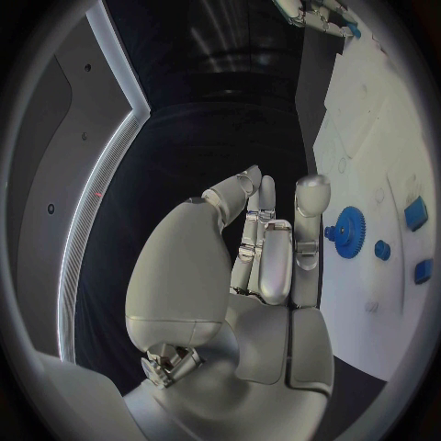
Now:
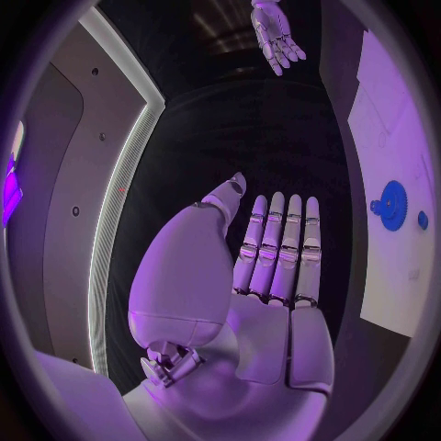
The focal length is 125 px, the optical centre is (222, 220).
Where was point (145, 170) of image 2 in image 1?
[123, 177]
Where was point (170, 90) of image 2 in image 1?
[157, 100]
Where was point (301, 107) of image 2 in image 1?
[278, 132]
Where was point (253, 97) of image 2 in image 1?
[233, 119]
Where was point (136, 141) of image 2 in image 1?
[117, 146]
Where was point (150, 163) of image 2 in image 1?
[128, 170]
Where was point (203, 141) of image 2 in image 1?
[181, 156]
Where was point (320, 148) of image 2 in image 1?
[292, 172]
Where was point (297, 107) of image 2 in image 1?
[274, 131]
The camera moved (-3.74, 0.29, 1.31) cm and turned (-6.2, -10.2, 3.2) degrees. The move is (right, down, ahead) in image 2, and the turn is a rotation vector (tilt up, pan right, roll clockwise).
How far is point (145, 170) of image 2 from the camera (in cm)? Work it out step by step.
Same point in image 1: (123, 177)
Lens distortion: too large to triangulate
Depth ≈ 104.8 cm
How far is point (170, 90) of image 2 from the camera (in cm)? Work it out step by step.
Same point in image 1: (157, 100)
Lens distortion: too large to triangulate
Depth ≈ 113.0 cm
